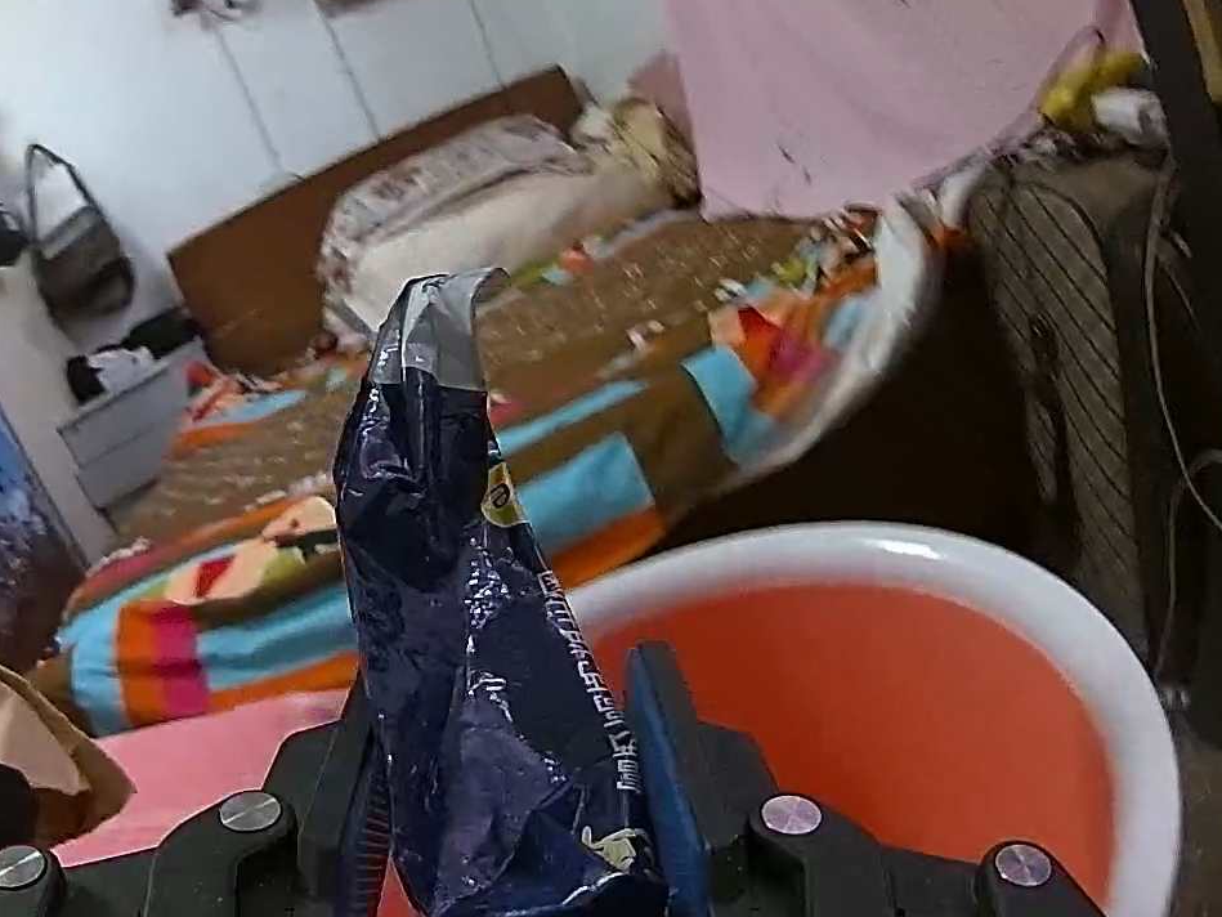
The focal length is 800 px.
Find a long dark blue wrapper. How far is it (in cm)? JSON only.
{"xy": [522, 845], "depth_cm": 8.5}
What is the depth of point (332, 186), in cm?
236.3
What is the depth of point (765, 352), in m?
0.633
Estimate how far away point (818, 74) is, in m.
1.186
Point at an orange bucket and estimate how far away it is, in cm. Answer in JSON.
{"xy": [922, 681], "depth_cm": 26.3}
